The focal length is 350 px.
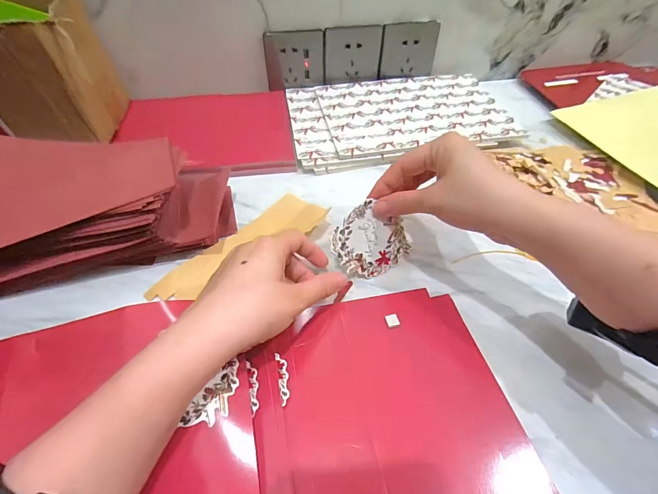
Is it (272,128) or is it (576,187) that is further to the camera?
(272,128)

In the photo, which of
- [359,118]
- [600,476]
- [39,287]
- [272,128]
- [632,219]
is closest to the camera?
[600,476]

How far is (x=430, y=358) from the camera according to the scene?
0.945 feet

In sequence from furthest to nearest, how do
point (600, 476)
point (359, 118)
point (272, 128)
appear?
point (272, 128) > point (359, 118) > point (600, 476)

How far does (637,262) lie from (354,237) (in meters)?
0.199

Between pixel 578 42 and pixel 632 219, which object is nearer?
pixel 632 219

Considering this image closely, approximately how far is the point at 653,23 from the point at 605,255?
2.016 feet

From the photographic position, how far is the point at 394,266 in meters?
0.351

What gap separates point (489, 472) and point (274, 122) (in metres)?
0.533

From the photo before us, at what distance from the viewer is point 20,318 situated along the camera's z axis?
0.328 meters

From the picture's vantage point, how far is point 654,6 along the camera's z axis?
544 millimetres

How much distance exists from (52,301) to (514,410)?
1.378 feet

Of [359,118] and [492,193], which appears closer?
[492,193]

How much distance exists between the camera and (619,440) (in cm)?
25.7

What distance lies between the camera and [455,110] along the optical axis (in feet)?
1.623

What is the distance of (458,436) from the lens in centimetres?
25.3

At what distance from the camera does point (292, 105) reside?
0.510 meters

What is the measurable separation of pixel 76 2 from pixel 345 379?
1.652 ft

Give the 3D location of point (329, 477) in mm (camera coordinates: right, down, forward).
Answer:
(1, 157, 238)

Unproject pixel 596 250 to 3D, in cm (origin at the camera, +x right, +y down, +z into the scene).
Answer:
(16.7, 0.2, 21.7)

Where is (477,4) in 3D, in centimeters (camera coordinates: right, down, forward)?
(21.2, -34.8, 50.1)

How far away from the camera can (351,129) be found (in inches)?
18.30

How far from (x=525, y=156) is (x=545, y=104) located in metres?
0.131
